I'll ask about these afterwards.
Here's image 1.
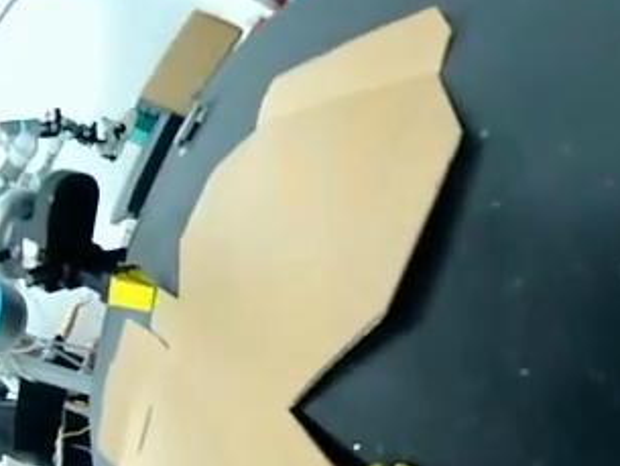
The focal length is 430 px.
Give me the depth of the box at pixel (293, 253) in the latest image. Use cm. About 18.3 centimetres.
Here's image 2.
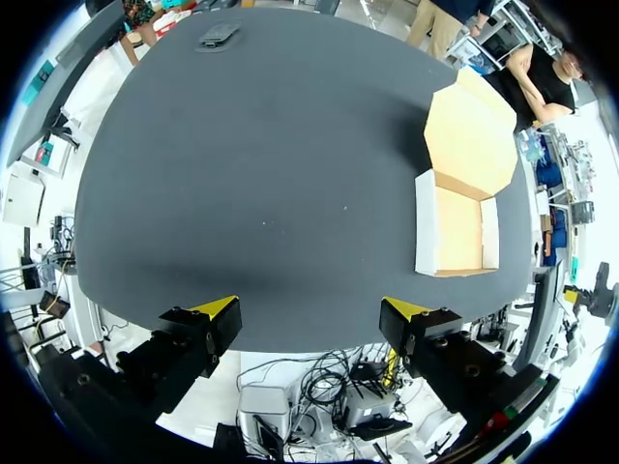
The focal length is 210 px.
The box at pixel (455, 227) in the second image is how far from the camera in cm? About 28.5 centimetres.
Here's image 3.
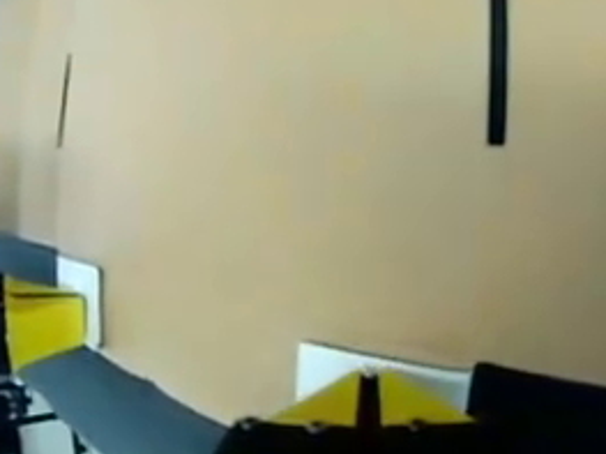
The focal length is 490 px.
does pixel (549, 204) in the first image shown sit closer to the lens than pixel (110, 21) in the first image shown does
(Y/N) Y.
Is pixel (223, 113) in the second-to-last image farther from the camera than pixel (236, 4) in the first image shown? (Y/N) N.
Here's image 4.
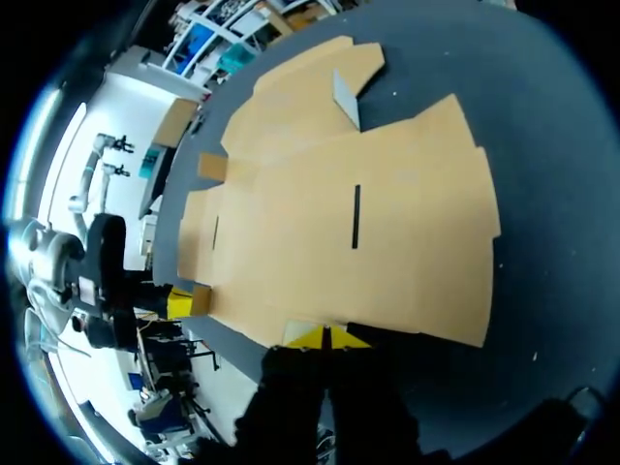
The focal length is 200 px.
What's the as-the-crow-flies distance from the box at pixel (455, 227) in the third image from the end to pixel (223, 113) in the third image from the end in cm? About 39.9 centimetres.
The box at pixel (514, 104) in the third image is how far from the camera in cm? About 9.2 centimetres.
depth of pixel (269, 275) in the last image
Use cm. About 16.8 centimetres.
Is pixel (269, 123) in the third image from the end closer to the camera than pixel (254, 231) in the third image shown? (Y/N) N.
